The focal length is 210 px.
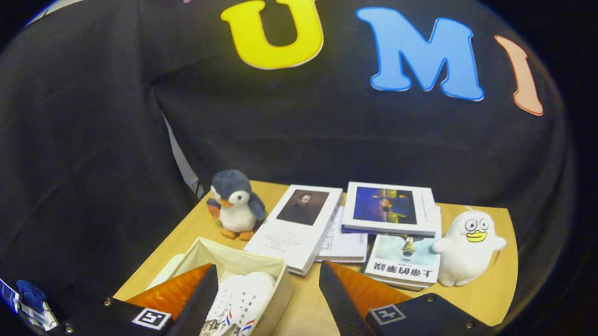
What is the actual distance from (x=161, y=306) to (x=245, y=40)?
78.4 centimetres

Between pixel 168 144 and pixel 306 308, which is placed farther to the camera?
pixel 168 144

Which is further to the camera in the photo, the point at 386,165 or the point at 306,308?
the point at 386,165

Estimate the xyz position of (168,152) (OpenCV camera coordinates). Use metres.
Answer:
(-0.691, -0.109, 0.971)

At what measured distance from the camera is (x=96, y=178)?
580mm

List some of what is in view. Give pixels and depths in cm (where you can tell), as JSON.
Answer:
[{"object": "penguin toy", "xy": [236, 203], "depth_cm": 50.0}, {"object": "storage box", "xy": [271, 304], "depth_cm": 26.7}, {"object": "white duck toy", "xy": [468, 247]}]

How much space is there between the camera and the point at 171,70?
73.5 cm

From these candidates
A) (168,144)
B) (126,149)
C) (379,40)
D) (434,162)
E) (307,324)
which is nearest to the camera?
(307,324)

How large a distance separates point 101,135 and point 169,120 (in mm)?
377

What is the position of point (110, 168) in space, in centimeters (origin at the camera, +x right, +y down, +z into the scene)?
(-80.8, -2.2, 65.0)

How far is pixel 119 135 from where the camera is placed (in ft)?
2.237

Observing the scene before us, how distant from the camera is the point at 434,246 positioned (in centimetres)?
36.9

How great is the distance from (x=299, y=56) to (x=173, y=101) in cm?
66.0

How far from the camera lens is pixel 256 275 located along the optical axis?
359mm

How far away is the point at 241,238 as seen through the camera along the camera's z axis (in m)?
0.573

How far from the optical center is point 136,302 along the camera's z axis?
60 mm

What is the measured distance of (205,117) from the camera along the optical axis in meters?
0.844

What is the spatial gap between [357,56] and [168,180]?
1.085 metres
